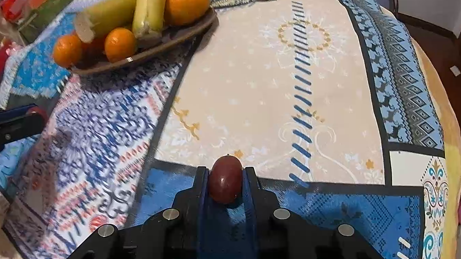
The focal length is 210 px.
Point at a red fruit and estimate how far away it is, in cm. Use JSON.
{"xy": [226, 173], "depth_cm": 11.5}
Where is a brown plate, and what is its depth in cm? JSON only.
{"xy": [171, 34], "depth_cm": 22.5}
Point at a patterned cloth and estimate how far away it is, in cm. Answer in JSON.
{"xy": [307, 84], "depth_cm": 15.6}
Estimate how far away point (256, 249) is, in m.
0.07
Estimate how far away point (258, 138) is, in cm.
14.2
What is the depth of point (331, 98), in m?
0.15
